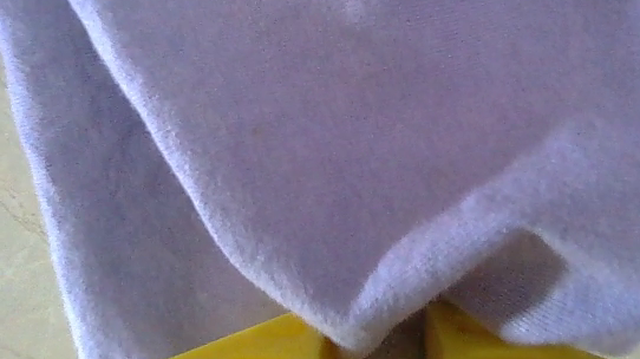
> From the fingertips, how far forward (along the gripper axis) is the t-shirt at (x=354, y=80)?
1.8 centimeters
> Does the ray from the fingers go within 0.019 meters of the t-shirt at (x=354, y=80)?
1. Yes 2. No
2. No
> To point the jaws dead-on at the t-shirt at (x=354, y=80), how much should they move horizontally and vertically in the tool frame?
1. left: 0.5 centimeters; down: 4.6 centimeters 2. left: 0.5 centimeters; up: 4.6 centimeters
2. left: 0.5 centimeters; up: 4.6 centimeters
